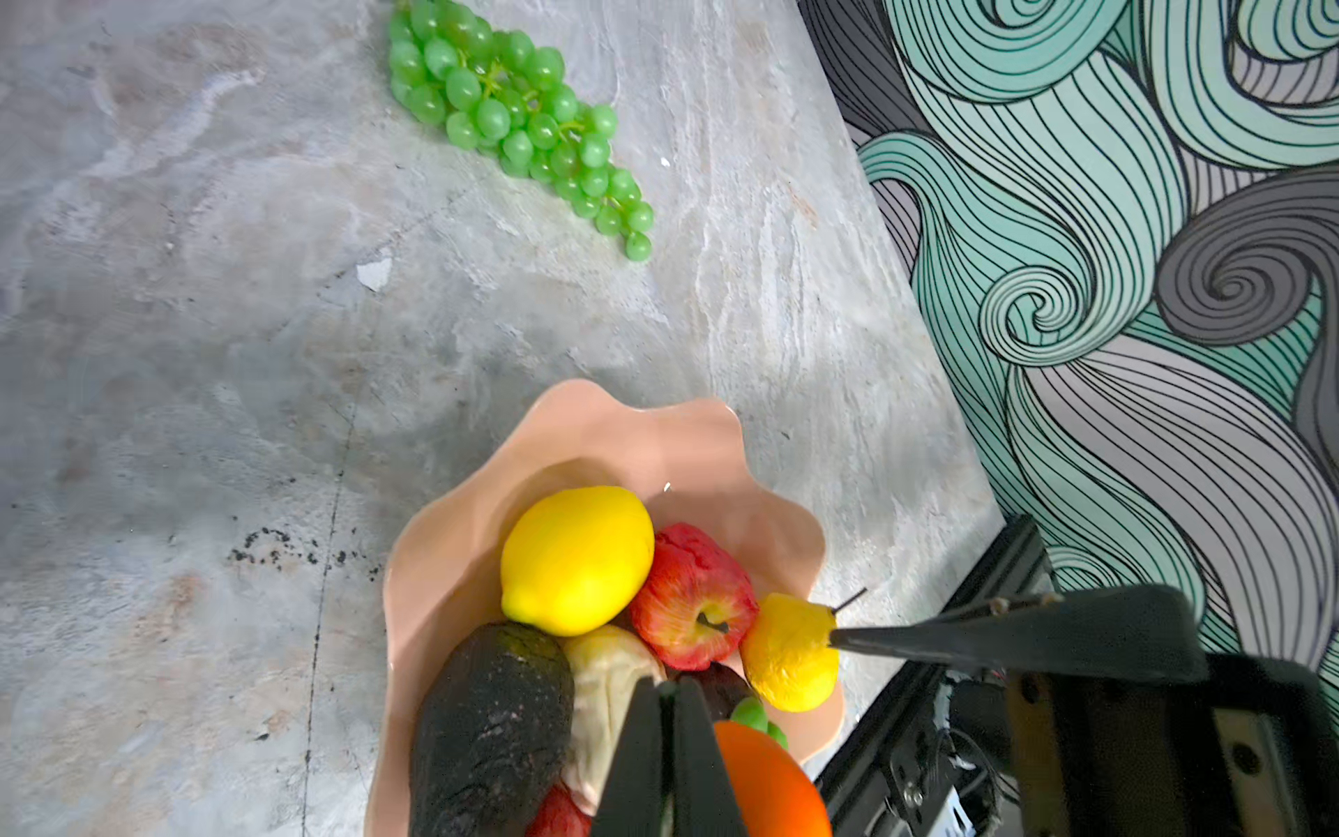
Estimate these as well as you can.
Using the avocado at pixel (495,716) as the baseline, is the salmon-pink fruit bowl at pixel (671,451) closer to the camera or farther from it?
farther

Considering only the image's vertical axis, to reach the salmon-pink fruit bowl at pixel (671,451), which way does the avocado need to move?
up

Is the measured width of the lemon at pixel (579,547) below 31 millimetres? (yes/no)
no

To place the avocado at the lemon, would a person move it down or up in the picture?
up

